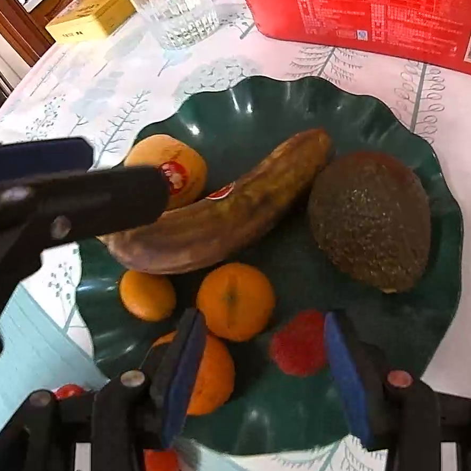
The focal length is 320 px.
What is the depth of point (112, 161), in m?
0.263
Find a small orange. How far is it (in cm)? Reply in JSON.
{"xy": [235, 299], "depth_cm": 15.2}
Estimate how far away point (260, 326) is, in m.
0.156
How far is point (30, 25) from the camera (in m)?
0.783
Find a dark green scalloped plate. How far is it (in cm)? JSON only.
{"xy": [273, 411], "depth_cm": 15.1}
